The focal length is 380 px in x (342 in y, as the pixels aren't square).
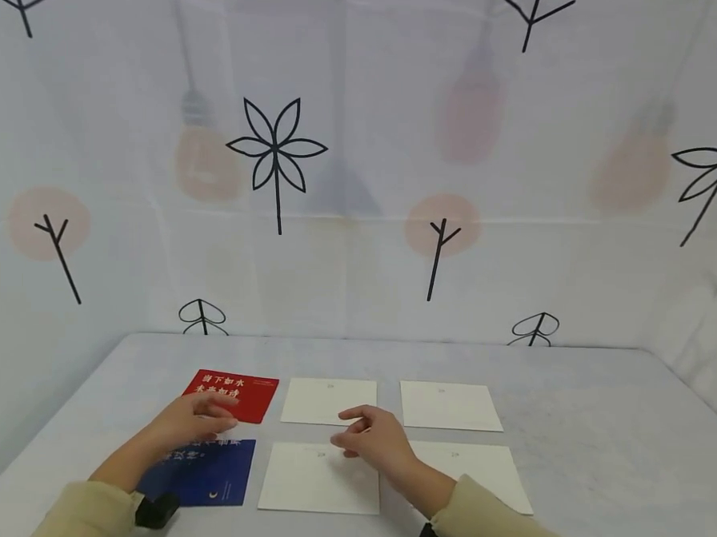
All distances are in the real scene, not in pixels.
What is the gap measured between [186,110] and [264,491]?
1.835 ft

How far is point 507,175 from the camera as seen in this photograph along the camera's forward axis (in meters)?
0.548

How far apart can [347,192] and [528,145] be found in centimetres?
26.0

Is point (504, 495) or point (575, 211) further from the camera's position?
point (575, 211)

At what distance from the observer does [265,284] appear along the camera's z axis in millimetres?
658

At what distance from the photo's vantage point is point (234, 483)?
18.24 inches

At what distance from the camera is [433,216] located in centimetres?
58.4

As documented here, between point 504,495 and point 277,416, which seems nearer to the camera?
point 504,495

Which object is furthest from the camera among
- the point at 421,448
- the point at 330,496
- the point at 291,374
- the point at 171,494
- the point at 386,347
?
the point at 386,347

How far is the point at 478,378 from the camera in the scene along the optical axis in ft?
2.104

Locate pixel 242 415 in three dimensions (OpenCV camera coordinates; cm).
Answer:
(-17.1, 24.1, 55.1)

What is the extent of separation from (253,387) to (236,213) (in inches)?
12.26

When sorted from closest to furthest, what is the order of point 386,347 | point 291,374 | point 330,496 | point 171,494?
1. point 171,494
2. point 330,496
3. point 291,374
4. point 386,347

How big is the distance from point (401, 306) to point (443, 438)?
244 mm

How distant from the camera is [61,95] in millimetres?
478

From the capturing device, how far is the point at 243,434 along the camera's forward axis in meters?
0.523

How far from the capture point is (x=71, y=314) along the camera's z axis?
0.595 meters

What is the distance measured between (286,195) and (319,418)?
0.372 meters

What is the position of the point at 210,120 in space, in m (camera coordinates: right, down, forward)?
(-0.205, -0.228, 0.514)

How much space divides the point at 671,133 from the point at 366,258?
45.6 centimetres

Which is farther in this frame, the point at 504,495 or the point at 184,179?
the point at 184,179

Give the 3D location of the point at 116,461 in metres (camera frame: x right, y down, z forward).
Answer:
(-0.246, 0.218, 0.376)

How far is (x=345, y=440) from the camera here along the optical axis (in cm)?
44.1
